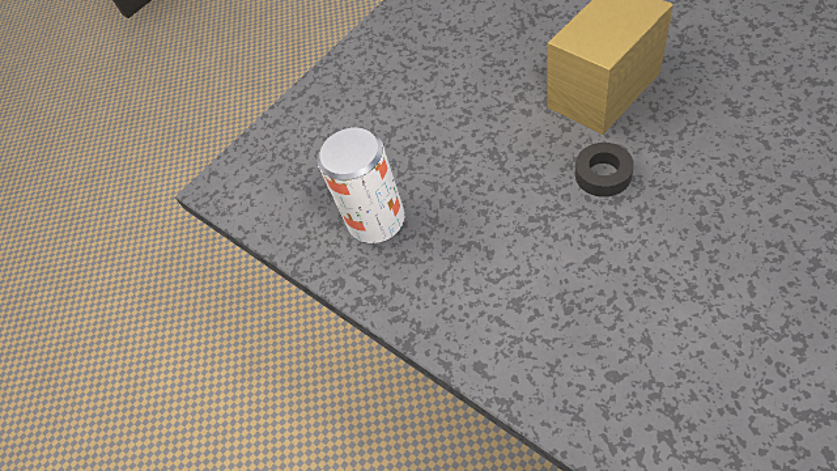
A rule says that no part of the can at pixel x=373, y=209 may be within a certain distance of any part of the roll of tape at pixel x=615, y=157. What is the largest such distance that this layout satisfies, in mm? 192
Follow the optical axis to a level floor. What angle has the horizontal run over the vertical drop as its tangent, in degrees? 34
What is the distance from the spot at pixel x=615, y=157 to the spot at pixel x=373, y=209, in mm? 268
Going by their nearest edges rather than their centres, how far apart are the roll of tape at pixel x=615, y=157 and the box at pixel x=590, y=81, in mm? 27
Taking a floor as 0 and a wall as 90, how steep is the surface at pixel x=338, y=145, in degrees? 0
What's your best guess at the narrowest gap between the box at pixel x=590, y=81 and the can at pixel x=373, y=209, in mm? 215
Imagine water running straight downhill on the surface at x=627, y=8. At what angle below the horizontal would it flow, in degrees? 0
